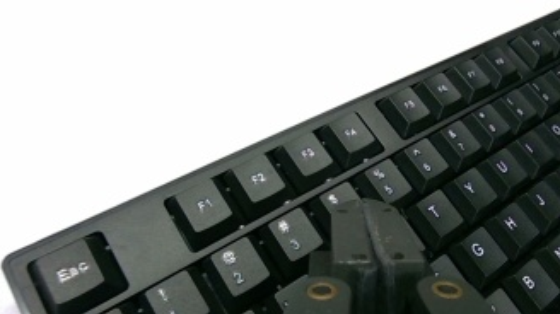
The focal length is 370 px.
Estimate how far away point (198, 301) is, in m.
0.10
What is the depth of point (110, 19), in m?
0.16
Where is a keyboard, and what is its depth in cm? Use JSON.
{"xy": [521, 145], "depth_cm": 14.9}
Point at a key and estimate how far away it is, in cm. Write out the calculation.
Location: (75, 272)
Edges: (62, 248), (91, 306)
Span in pixels = sqrt((91 - 62)^2 + (306 - 248)^2) = 65 px
True span ≈ 1.8 cm
Depth = focal length * true span / span in pixels = 370 * 1.8 / 65 = 10.2 cm
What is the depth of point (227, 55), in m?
0.17
